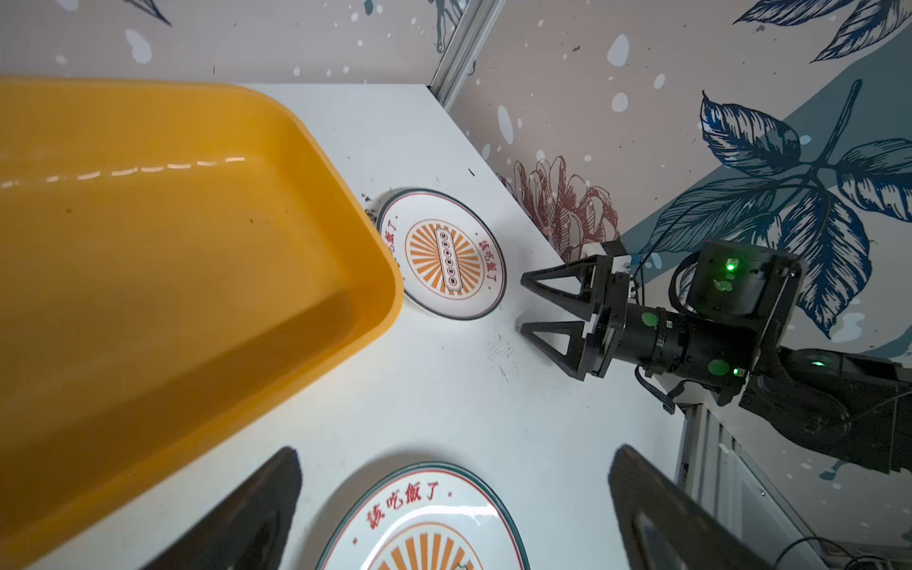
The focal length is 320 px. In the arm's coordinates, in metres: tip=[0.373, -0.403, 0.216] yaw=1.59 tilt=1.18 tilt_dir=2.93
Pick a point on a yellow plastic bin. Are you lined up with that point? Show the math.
Yellow plastic bin: pixel (201, 274)
Going straight down, the gripper lands at: (320, 511)
Gap right in the image ≈ -0.129 m
Gap up in the image ≈ 0.145 m
Image right, in the arm's axes = (cos(yaw), sin(yaw)) = (cos(1.59), sin(1.59)) = (-0.019, 1.000)
Image up, in the arm's axes = (-sin(yaw), cos(yaw)) = (-1.000, -0.019)
Move = gap right × image right + gap up × image up = -0.129 × (-0.019, 1.000) + 0.145 × (-1.000, -0.019) = (-0.143, -0.132) m
Goal = tip + move = (0.373, -0.403) + (-0.143, -0.132) = (0.230, -0.535) m
Length of the move = √((-0.143)² + (-0.132)²) = 0.195 m
Lined up (within 0.02 m)? 0.195 ≥ 0.02, so no
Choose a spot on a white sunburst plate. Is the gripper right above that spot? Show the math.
White sunburst plate: pixel (444, 248)
Going straight down, the gripper lands at: (320, 511)
Gap right in the image ≈ 0.093 m
Gap up in the image ≈ 0.269 m
Image right, in the arm's axes = (cos(yaw), sin(yaw)) = (cos(1.59), sin(1.59)) = (-0.019, 1.000)
Image up, in the arm's axes = (-sin(yaw), cos(yaw)) = (-1.000, -0.019)
Move = gap right × image right + gap up × image up = 0.093 × (-0.019, 1.000) + 0.269 × (-1.000, -0.019) = (-0.271, 0.088) m
Goal = tip + move = (0.373, -0.403) + (-0.271, 0.088) = (0.102, -0.315) m
Length of the move = √((-0.271)² + 0.088²) = 0.285 m
Lined up (within 0.02 m)? 0.285 ≥ 0.02, so no
